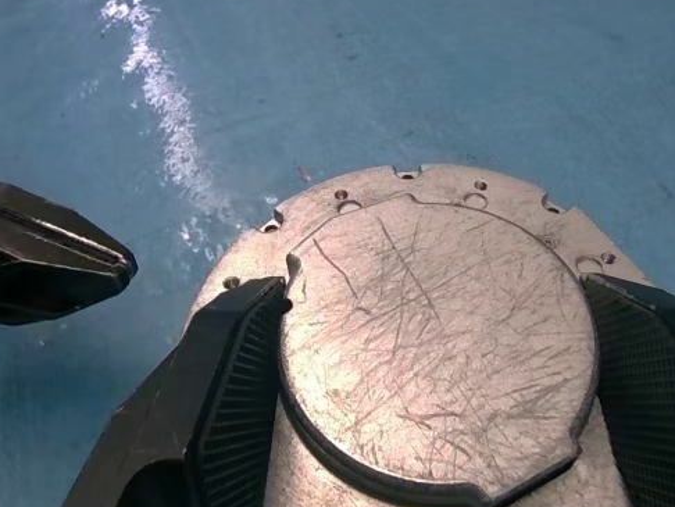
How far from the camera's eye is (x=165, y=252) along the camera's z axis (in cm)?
18.2

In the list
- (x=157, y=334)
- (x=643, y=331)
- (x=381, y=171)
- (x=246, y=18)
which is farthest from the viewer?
(x=246, y=18)

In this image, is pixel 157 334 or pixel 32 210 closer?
pixel 32 210

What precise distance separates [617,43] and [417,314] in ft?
0.65

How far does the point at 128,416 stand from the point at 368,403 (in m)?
0.04

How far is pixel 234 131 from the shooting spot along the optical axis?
21.7 cm

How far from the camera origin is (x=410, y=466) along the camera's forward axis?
3.09 inches

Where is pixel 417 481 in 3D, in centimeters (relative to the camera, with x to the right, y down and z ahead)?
(1.1, 3.2, 7.7)

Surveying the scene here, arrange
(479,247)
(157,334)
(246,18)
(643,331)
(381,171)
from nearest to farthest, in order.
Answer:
(643,331) → (479,247) → (381,171) → (157,334) → (246,18)

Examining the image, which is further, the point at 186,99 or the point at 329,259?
the point at 186,99

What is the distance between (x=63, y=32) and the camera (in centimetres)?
27.8

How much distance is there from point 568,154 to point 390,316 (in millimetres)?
128

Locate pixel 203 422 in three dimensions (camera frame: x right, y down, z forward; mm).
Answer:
(-16, 20, 68)

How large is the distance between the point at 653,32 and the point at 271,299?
0.23 meters

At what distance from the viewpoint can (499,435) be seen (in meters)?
0.08

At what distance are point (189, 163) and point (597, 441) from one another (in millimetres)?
168

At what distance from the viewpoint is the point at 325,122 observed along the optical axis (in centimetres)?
21.4

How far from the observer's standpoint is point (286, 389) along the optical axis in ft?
0.30

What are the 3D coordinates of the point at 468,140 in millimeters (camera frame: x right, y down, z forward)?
(49, -42, 199)

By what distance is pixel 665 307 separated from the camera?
78 millimetres

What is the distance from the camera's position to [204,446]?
0.07 m

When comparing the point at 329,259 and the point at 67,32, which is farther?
the point at 67,32
